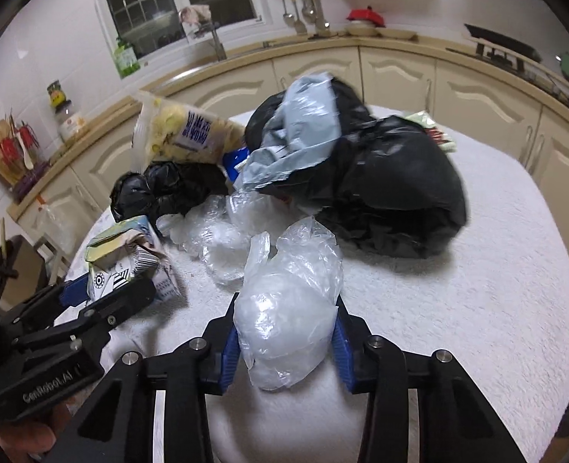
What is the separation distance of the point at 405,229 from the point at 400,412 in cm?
9.6

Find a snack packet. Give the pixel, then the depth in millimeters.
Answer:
(187,137), 140 millimeters

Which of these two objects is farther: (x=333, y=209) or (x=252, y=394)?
(x=333, y=209)

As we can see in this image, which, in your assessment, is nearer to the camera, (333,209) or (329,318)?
(329,318)

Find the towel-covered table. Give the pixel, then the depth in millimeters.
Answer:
(479, 292), 106 millimeters

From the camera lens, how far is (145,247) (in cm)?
12.9

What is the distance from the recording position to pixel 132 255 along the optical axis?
123 mm

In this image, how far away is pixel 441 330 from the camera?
101 mm

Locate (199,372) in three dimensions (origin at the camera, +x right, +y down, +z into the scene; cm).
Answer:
(-2.8, 4.6, 6.3)

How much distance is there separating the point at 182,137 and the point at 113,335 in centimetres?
15.6

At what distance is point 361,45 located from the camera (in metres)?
0.739

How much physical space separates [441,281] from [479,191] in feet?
0.367

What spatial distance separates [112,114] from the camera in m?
0.888

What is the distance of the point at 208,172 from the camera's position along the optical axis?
0.176m

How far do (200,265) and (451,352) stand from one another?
6.96 inches

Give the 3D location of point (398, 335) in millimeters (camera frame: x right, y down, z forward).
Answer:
(62, 56, 107)

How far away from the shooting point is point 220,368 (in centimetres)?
6.5

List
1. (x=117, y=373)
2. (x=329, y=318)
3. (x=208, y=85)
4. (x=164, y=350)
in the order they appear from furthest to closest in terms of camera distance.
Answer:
(x=208, y=85) > (x=164, y=350) > (x=329, y=318) > (x=117, y=373)

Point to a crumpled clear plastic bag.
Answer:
(289, 304)

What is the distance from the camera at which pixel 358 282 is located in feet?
0.442
